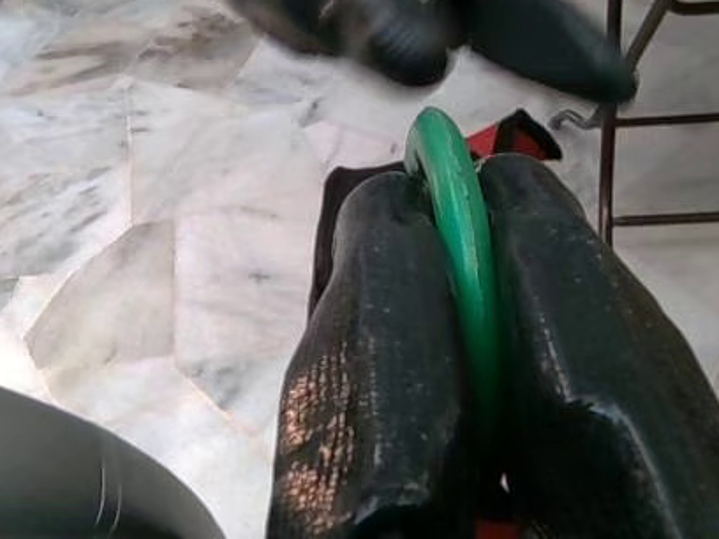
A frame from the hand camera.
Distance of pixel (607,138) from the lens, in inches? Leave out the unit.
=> 40.9
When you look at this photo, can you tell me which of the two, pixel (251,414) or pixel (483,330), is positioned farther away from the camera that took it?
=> pixel (251,414)
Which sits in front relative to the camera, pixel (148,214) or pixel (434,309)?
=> pixel (434,309)
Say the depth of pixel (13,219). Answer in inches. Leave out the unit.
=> 56.5
